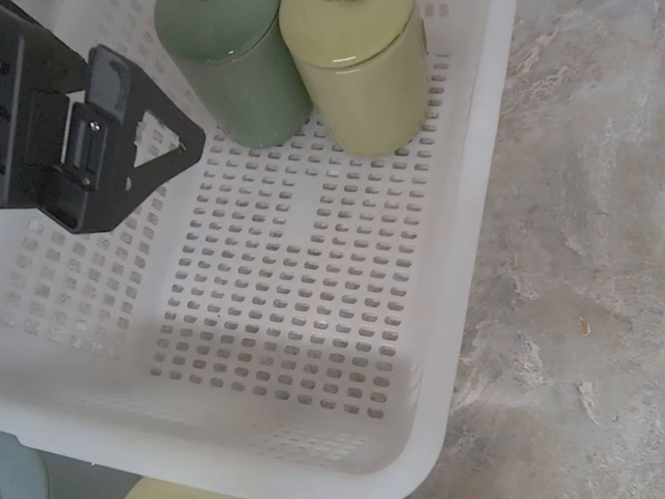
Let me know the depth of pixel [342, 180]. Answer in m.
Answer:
approx. 0.392 meters
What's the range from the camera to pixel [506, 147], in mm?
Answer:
approx. 366 millimeters
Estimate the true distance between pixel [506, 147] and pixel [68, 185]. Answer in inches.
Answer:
approx. 10.5 inches
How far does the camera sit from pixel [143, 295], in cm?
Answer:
approx. 39.5 centimeters
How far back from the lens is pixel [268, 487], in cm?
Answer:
approx. 22.1 centimeters
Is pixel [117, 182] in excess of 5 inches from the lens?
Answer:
yes
